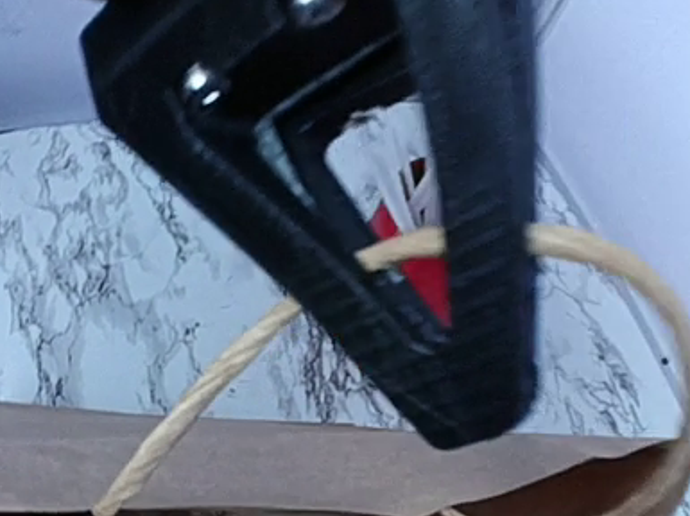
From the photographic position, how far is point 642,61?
64.9 cm

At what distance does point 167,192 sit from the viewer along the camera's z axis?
55.9 cm

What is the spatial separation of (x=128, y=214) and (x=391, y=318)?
491mm

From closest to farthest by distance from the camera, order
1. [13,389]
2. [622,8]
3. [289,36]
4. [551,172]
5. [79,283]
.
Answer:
[289,36]
[13,389]
[79,283]
[622,8]
[551,172]

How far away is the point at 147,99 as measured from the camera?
0.090 m

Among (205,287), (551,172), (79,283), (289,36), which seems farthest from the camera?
(551,172)

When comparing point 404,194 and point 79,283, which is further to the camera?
point 79,283

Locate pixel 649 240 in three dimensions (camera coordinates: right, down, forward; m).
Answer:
(0.363, -0.024, 0.679)

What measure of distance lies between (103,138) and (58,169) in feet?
0.196

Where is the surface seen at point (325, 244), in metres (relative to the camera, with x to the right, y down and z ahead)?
(-0.003, -0.002, 0.090)

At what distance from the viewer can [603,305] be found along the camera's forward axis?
25.76 inches

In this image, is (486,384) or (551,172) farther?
(551,172)

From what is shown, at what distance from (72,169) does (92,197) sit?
0.135ft

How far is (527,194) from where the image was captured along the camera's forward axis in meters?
0.079

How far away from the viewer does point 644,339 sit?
2.126ft

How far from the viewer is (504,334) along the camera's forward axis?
7.8 cm

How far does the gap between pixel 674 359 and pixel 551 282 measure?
197mm

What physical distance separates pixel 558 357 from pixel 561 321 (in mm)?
46

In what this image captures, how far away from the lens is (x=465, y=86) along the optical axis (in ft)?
0.233

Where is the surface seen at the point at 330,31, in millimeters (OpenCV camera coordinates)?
(-2, -31, 81)

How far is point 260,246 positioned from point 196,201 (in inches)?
0.49

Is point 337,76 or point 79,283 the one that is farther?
point 79,283

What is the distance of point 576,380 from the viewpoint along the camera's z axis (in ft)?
1.904
